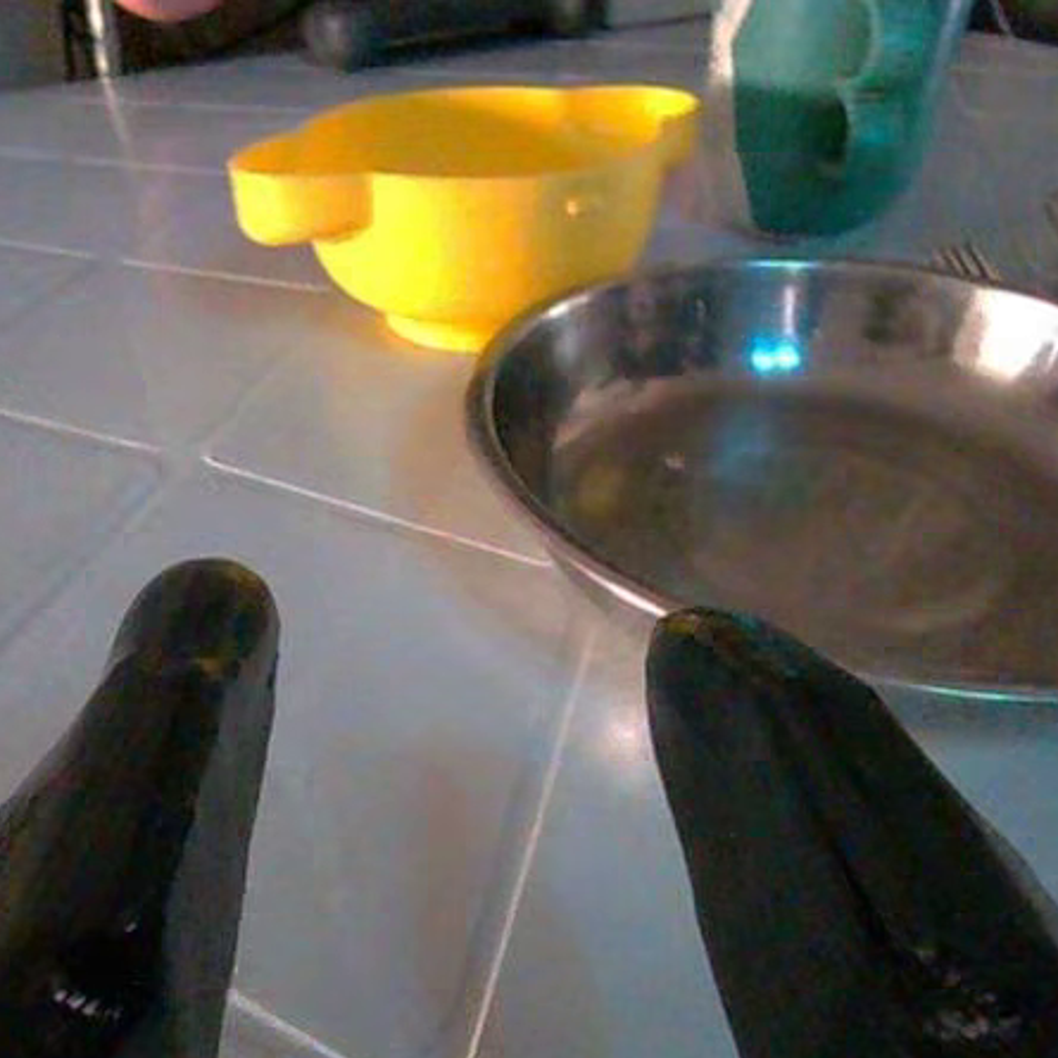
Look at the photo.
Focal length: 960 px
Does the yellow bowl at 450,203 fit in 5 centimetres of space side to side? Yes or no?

No.

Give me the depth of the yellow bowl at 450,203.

Around 0.231 metres.

